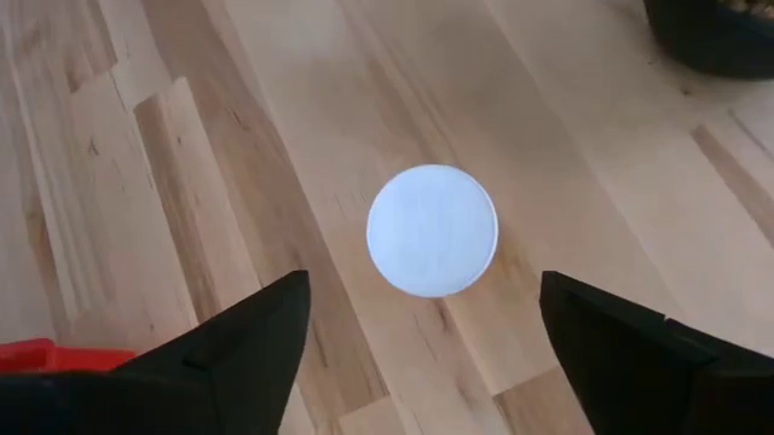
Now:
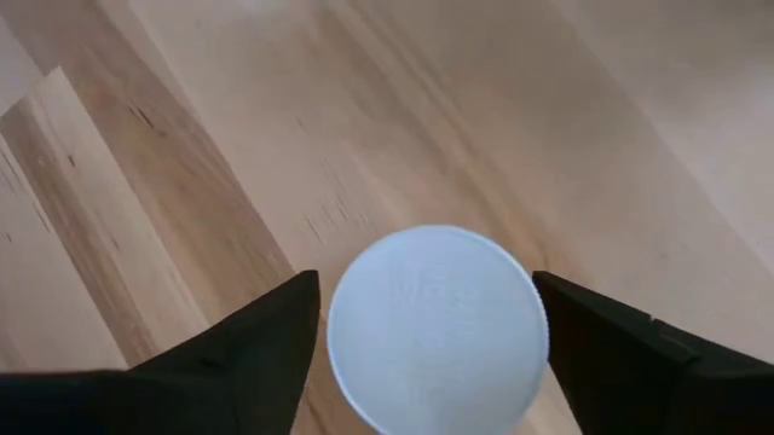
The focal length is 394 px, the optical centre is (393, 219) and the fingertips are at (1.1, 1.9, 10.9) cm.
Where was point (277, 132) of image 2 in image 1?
[325, 133]
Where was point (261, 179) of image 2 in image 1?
[309, 165]
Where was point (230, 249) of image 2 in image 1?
[279, 213]
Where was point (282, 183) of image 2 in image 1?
[323, 170]
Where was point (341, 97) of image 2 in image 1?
[372, 113]
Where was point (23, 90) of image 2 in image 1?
[156, 88]
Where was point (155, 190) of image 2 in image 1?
[234, 166]
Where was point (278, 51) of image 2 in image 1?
[333, 76]
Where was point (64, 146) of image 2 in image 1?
[176, 130]
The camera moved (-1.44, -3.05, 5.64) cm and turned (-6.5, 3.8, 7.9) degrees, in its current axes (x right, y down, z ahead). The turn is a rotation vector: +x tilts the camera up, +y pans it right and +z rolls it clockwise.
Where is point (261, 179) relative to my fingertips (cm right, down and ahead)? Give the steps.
Match in image 1: (309, 165)
Lens distortion: small
Without the rotation = (309, 165) rotated by (6.5, -3.8, -7.9) degrees = (269, 132)
Disparity in y = 132 - 179 = -47 px
Pixels from centre = 132 - 219 = -87 px
Depth = (focal length * move down - pixels from centre * move ahead) / disparity = (394 * (-3.05) - (-87) * 5.64) / (-47) = (-1201.7 - (-490.68)) / (-47) = -711.02 / (-47) = 15.1 cm
Right of the camera = (x - centre x) * depth / focal length = (261 - 393) * 15.1 / 394 = -5.1 cm
Down from the camera = (y - centre y) * depth / focal length = (179 - 219) * 15.1 / 394 = -1.5 cm
From the fingertips = (right, down, depth) - fingertips = (-5.1, -1.5, 15.1) - (1.1, 1.9, 10.9) = (-6.2, -3.4, 4.2) cm
Is that point where the fingertips would close? no
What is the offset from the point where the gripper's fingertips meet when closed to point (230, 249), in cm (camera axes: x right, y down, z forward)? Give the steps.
Match in image 1: (279, 213)
Lens distortion: small
Without the rotation = (279, 213) rotated by (6.5, -3.8, -7.9) degrees = (246, 186)
Disparity in y = 186 - 249 = -63 px
Pixels from centre = 186 - 219 = -33 px
Depth = (focal length * move down - pixels from centre * move ahead) / disparity = (394 * (-3.05) - (-33) * 5.64) / (-63) = (-1201.7 - (-186.12)) / (-63) = -1015.58 / (-63) = 16.1 cm
Right of the camera = (x - centre x) * depth / focal length = (230 - 393) * 16.1 / 394 = -6.7 cm
Down from the camera = (y - centre y) * depth / focal length = (249 - 219) * 16.1 / 394 = 1.2 cm
From the fingertips = (right, down, depth) - fingertips = (-6.7, 1.2, 16.1) - (1.1, 1.9, 10.9) = (-7.8, -0.7, 5.2) cm
Is that point where the fingertips would close? no
